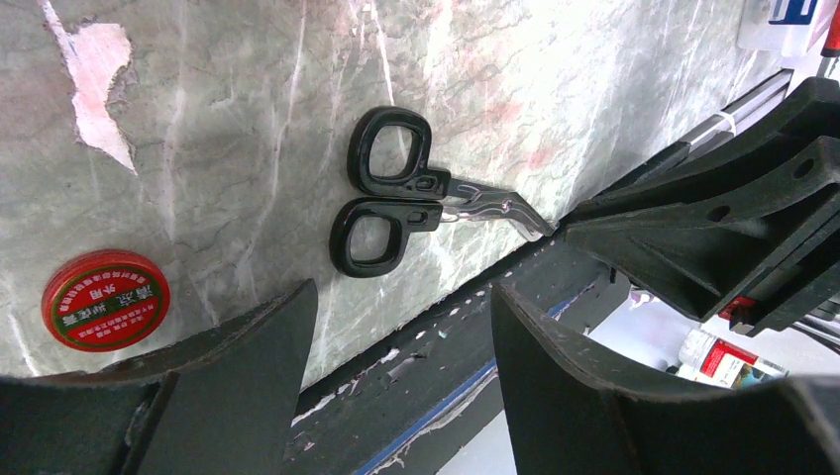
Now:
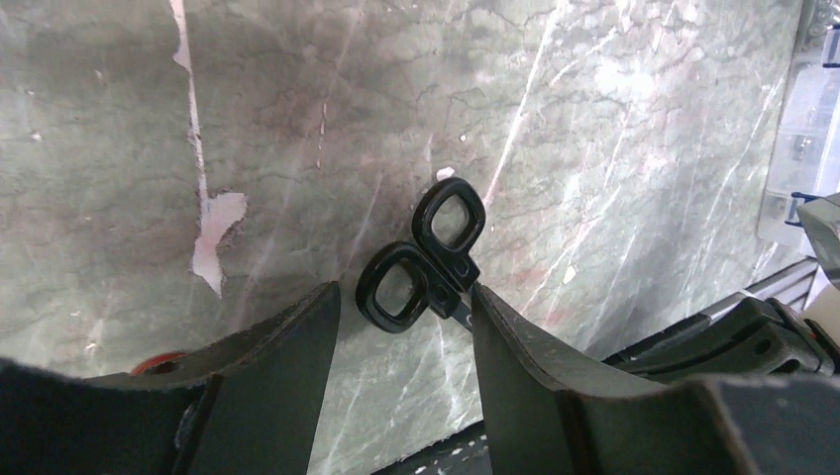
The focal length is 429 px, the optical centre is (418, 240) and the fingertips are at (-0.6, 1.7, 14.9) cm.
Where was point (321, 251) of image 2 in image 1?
[251, 100]
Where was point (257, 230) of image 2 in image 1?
[155, 77]
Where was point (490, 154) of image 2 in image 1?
out of view
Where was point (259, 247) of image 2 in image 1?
[166, 101]
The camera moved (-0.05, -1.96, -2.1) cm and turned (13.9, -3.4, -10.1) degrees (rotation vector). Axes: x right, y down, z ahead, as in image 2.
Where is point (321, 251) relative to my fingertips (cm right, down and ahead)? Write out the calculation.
Match in image 1: (251, 100)
Lens distortion: small
Without the rotation = (251, 100) rotated by (-13.9, 3.4, 10.1) degrees = (304, 187)
Disparity in y = 187 - 251 = -64 px
Pixels from centre = 187 - 240 = -53 px
Depth = (focal length × move down - pixels from centre × move ahead) / disparity = (429 × (-1.96) - (-53) × (-2.1)) / (-64) = (-840.84 - 111.3) / (-64) = -952.14 / (-64) = 14.9 cm
Right of the camera = (x - centre x) × depth / focal length = (321 - 418) × 14.9 / 429 = -3.4 cm
Down from the camera = (y - centre y) × depth / focal length = (251 - 240) × 14.9 / 429 = 0.4 cm
Offset = (right, down, depth) - fingertips = (-3.4, 0.4, 14.9) - (-0.6, 1.7, 14.9) = (-2.8, -1.3, 0.0) cm
Between the fingers? maybe
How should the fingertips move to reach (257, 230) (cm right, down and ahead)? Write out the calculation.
Match in image 1: (155, 77)
Lens distortion: small
Without the rotation = (155, 77) rotated by (-13.9, 3.4, 10.1) degrees = (225, 154)
Disparity in y = 154 - 230 = -76 px
Pixels from centre = 154 - 240 = -86 px
Depth = (focal length × move down - pixels from centre × move ahead) / disparity = (429 × (-1.96) - (-86) × (-2.1)) / (-76) = (-840.84 - 180.6) / (-76) = -1021.44 / (-76) = 13.4 cm
Right of the camera = (x - centre x) × depth / focal length = (257 - 418) × 13.4 / 429 = -5.0 cm
Down from the camera = (y - centre y) × depth / focal length = (230 - 240) × 13.4 / 429 = -0.3 cm
Offset = (right, down, depth) - fingertips = (-5.0, -0.3, 13.4) - (-0.6, 1.7, 14.9) = (-4.4, -2.0, -1.5) cm
Between the fingers? no
